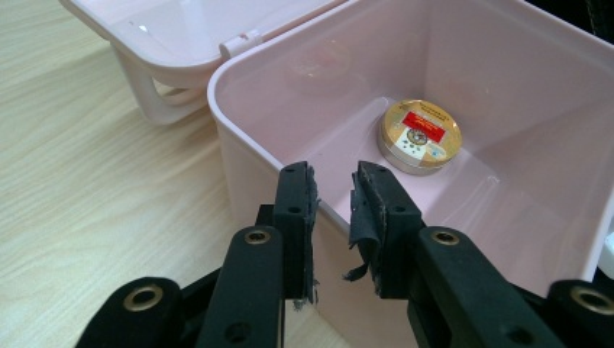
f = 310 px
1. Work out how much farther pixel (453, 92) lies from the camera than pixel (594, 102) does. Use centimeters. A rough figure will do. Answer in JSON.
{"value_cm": 7}
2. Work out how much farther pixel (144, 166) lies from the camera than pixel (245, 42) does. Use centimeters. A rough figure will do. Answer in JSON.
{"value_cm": 10}
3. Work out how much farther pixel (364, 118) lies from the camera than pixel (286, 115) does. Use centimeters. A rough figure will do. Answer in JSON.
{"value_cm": 10}
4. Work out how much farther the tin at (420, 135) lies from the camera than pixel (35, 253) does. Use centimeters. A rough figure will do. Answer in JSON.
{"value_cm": 6}
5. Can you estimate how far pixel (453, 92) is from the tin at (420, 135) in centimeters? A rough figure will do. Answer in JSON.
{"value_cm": 5}
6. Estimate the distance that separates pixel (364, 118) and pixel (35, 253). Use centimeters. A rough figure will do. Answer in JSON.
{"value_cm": 28}
